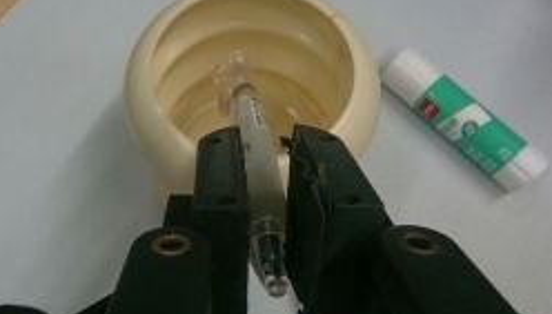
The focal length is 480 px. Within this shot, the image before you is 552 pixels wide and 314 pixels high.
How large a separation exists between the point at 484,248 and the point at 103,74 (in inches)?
9.41

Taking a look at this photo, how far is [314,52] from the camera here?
0.227 metres

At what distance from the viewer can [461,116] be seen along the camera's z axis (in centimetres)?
27.3

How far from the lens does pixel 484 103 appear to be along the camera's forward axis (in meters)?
0.304

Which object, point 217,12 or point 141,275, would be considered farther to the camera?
point 217,12

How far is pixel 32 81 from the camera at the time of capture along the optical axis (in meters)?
0.285

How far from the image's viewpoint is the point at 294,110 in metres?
0.260

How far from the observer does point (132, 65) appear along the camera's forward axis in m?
0.186

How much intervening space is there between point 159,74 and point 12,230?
0.132 metres

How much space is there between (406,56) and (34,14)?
238mm

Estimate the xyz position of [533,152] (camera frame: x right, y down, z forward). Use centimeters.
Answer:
(13.3, -0.2, 26.8)

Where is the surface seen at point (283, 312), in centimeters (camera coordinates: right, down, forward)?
(0.3, 7.8, 24.6)

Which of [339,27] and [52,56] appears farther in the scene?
[52,56]

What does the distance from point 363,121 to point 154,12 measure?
188mm

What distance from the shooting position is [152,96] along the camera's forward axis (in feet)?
0.580

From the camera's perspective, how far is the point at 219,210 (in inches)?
2.98

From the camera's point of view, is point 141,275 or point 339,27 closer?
point 141,275
